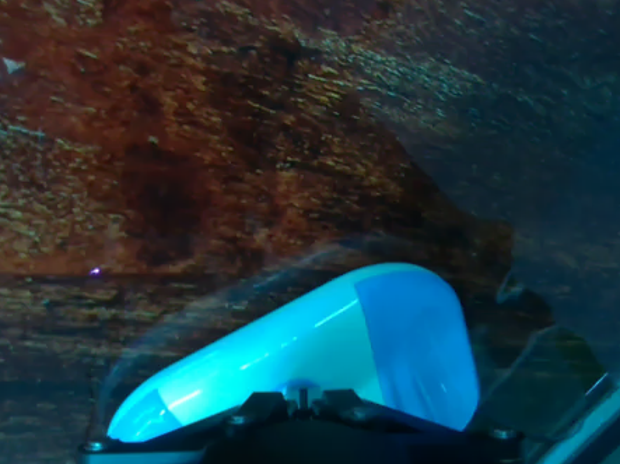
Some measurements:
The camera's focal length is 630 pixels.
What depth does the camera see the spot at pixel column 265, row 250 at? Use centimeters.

I'd estimate 24.9 cm.

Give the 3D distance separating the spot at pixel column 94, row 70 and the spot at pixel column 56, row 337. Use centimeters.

Straight line: 10.7 cm.

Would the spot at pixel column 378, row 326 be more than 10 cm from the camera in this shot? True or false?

true

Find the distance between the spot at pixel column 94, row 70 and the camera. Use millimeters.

It's roughly 183 mm from the lens.

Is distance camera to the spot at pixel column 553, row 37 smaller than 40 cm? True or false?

true

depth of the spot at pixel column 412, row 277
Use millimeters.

Depth: 269 mm.

